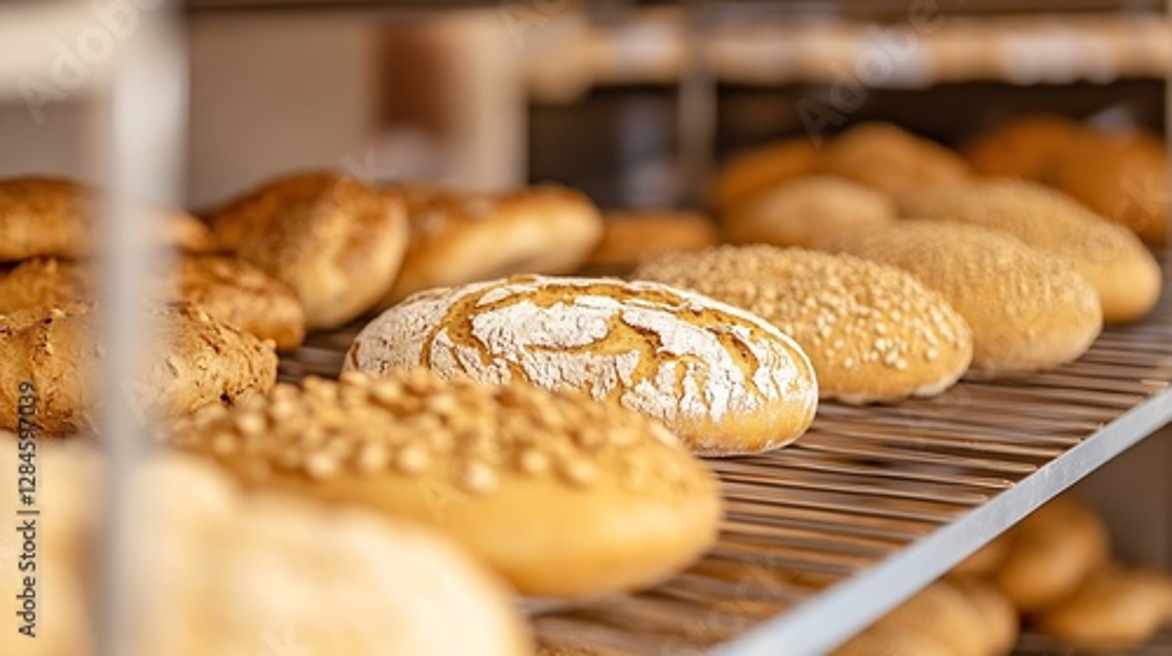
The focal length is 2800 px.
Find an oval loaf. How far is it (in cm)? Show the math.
Position in the image: (608, 352)
Opposite edges: (369, 324), (814, 390)
Size in pixels = sqrt((814 - 369)**2 + (390 - 324)**2) = 450 px
Physical size ~ 21.0 cm
Depth = focal length * physical size / size in pixels = 2800 * 21.0 / 450 = 130.7 cm
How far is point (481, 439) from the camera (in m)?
1.051
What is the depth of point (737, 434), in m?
1.289
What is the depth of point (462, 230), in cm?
170.2
